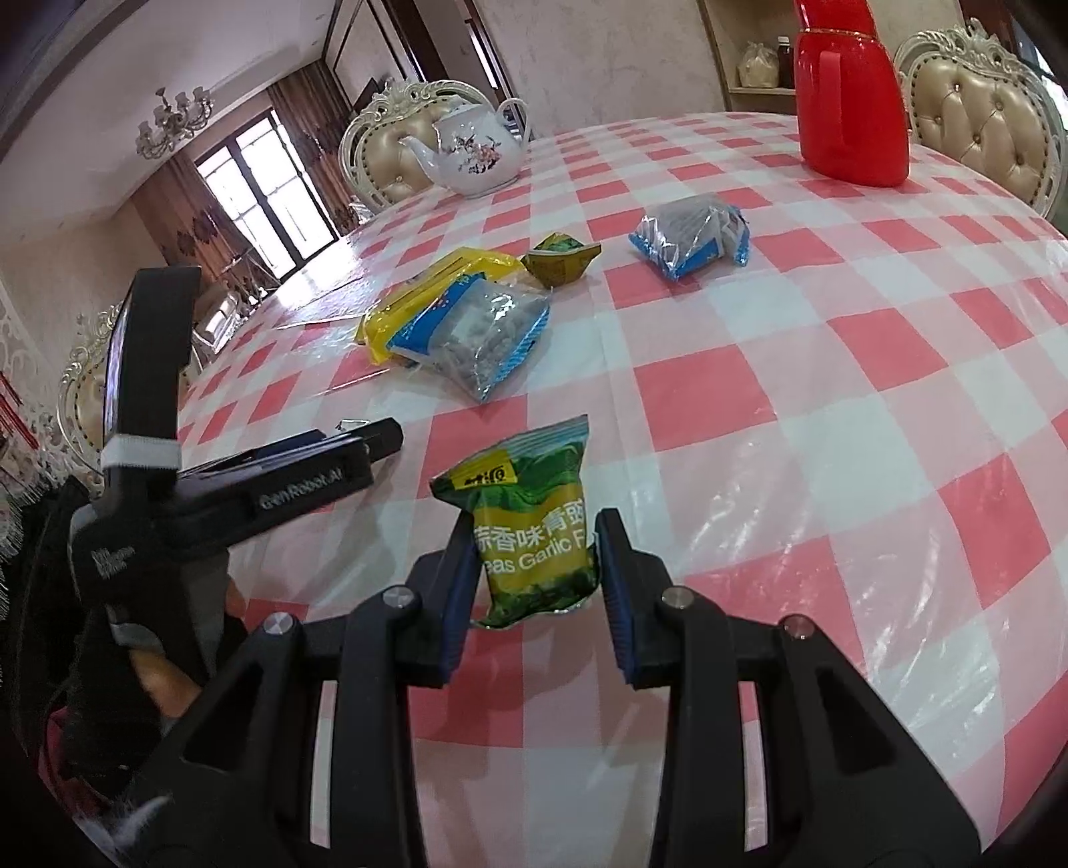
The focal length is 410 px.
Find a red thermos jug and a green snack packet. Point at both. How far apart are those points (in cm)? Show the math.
Red thermos jug: pixel (832, 121), depth ≈ 23.3 cm
Green snack packet: pixel (520, 489), depth ≈ 11.2 cm
Gap in the image plane ≈ 40.7 cm
Depth gap = 23.3 − 11.2 = 12.1 cm
Total distance = √(gap in the image plane² + depth gap²) = √(40.7² + 12.1²) = 42.5 cm
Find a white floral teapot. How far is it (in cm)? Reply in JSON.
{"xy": [476, 157], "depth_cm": 48.5}
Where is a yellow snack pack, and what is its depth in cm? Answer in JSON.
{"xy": [413, 296], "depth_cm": 25.3}
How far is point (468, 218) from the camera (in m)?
0.476
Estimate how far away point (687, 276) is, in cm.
24.0
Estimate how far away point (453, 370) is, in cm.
22.3
